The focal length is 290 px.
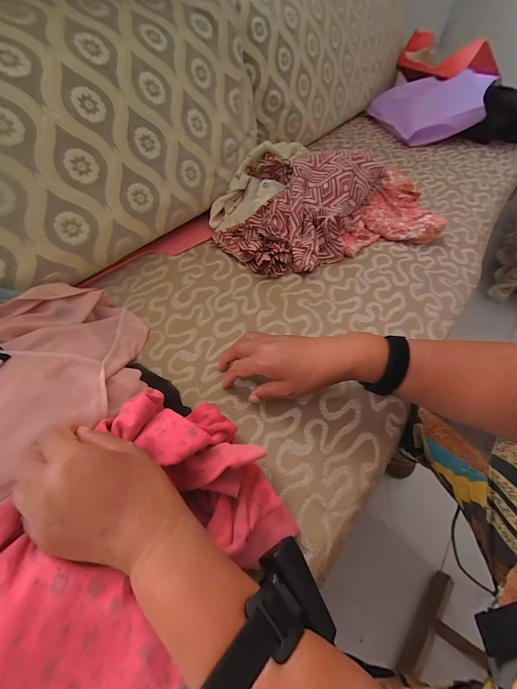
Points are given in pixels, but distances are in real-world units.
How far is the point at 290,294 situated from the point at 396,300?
0.179m

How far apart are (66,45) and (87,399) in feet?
1.585

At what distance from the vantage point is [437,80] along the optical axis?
74.3 cm

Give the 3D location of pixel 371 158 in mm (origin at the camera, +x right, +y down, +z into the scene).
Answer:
(229, -379, 599)

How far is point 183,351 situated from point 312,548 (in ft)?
0.955

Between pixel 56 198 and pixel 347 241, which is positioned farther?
pixel 347 241

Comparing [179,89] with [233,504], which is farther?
[179,89]

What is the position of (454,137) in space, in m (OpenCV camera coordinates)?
(0.517, -0.545, 0.778)

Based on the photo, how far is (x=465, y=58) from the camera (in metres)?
0.776

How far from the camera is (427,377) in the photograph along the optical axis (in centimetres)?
30.3

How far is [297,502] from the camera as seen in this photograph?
324 millimetres

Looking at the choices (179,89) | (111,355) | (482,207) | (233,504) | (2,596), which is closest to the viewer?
(2,596)

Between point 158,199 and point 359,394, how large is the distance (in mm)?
459

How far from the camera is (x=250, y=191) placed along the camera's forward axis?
24.49 inches

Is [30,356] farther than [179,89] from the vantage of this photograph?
No

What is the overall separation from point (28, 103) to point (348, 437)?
0.588m

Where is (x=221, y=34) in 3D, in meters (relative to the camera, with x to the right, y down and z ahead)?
(-0.068, -0.563, 0.537)

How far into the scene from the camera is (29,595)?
0.638 ft

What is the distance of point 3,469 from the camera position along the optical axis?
0.780ft

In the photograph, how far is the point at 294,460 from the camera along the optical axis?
347 mm

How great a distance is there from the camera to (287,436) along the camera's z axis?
0.362 meters

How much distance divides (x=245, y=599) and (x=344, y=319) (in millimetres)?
375

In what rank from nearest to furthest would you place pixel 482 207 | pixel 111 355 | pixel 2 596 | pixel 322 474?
pixel 2 596 → pixel 322 474 → pixel 111 355 → pixel 482 207
